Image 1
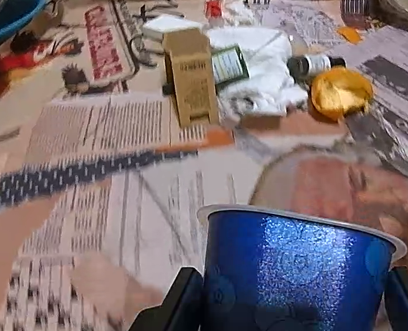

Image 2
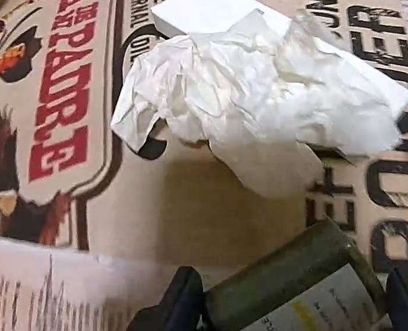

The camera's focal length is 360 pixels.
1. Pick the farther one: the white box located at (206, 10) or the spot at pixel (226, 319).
the white box located at (206, 10)
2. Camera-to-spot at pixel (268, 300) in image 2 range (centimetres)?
10.0 centimeters
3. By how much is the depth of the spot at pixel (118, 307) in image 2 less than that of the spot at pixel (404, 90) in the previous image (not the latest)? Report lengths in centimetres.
25.8 centimeters
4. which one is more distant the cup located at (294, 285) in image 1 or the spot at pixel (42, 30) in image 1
the spot at pixel (42, 30) in image 1
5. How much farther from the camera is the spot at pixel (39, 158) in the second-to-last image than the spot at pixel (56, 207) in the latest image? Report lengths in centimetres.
16.2 centimeters
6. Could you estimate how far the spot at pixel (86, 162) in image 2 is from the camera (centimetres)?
18.1 centimeters
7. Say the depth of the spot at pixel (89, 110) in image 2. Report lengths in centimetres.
19.8 centimeters
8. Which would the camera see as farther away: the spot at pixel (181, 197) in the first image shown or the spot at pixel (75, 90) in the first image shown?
the spot at pixel (75, 90) in the first image shown
